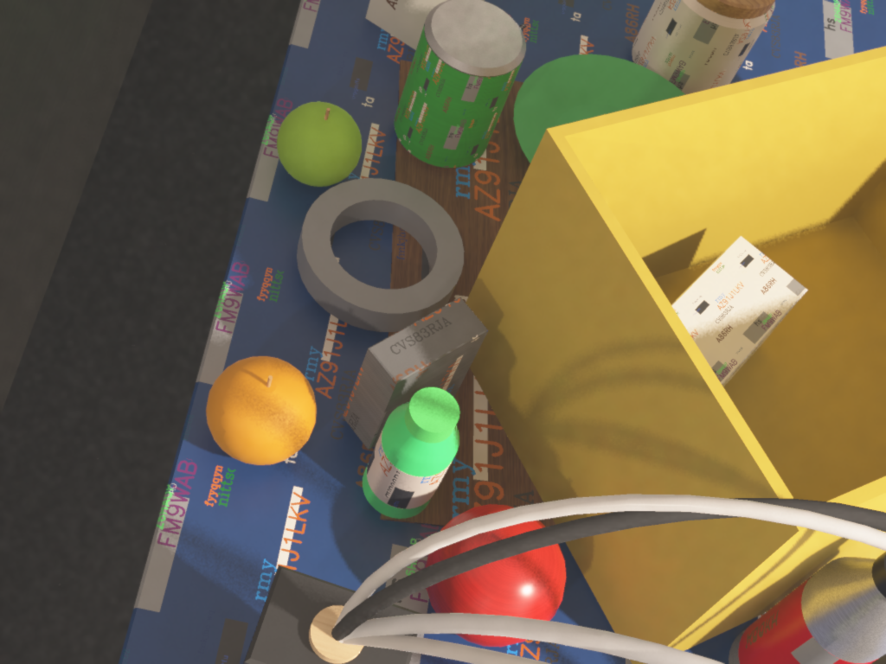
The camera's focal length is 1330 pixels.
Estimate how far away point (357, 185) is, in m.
0.944
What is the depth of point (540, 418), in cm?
84.5
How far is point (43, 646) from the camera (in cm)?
160.3
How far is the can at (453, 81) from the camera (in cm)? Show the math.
Actual size: about 7.2 cm
Endpoints: (410, 67), (505, 99)
Size in pixels = sqrt((505 - 410)^2 + (99 - 67)^2) = 100 px
Distance from the camera = focal length * actual size / size in pixels = 1330 * 7.2 / 100 = 95.8 cm
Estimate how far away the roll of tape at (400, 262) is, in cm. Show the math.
Actual size: about 11.2 cm
Endpoints: (302, 229), (457, 281)
Size in pixels = sqrt((457 - 302)^2 + (281 - 229)^2) = 163 px
Distance from the camera = focal length * actual size / size in pixels = 1330 * 11.2 / 163 = 91.4 cm
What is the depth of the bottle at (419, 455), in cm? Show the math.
Actual size: about 4.4 cm
Endpoints: (380, 435), (447, 469)
Size in pixels = sqrt((447 - 380)^2 + (469 - 435)^2) = 75 px
Distance from the camera = focal length * actual size / size in pixels = 1330 * 4.4 / 75 = 78.0 cm
